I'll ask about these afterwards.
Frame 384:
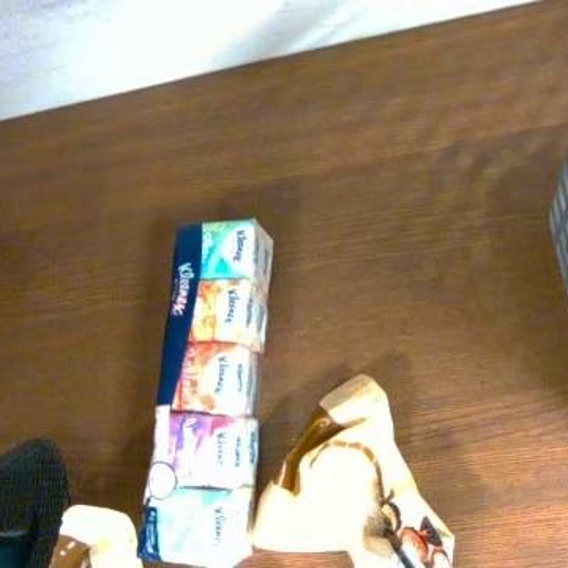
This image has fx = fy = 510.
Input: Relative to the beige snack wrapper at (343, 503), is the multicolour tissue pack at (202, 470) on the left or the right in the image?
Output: left
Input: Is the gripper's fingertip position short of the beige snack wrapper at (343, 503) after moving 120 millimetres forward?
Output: yes
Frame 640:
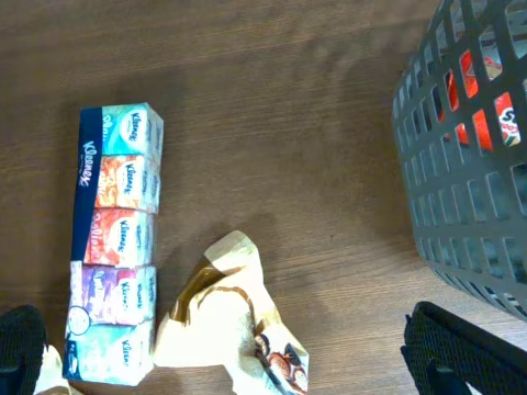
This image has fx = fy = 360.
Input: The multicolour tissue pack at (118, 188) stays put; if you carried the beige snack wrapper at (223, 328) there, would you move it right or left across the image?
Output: left
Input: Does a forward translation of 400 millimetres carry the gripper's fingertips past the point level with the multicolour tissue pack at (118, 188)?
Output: yes
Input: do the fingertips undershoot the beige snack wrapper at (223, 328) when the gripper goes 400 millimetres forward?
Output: no
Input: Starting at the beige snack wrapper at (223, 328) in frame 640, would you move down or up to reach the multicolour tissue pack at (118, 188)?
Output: up
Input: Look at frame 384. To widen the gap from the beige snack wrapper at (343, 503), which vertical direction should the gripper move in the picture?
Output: up
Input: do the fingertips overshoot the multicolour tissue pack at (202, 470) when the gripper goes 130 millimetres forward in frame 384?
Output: no
